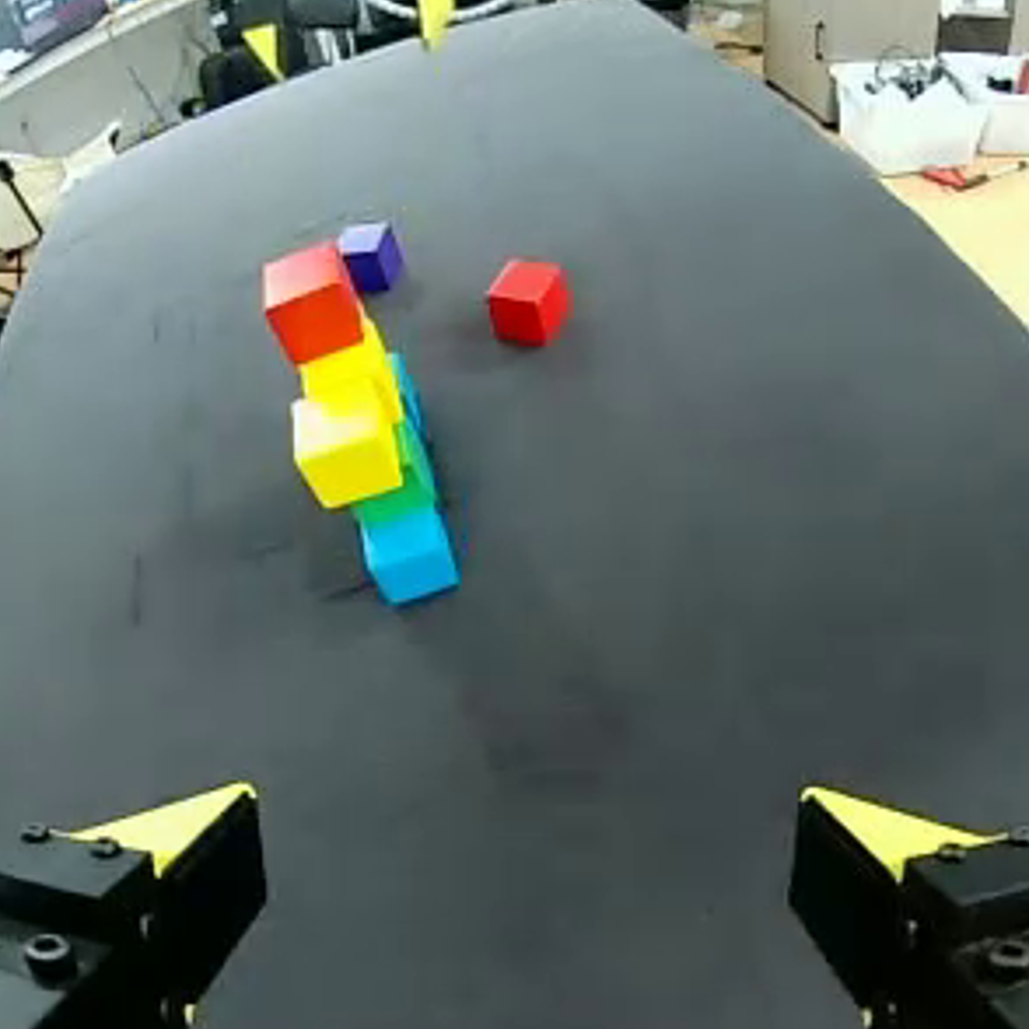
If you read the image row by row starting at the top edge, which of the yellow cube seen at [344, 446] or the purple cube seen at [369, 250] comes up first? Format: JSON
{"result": "the purple cube"}
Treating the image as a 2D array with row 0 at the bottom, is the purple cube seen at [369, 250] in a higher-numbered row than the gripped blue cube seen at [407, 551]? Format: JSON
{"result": "yes"}
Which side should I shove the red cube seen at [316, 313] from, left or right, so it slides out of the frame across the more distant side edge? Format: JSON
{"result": "left"}
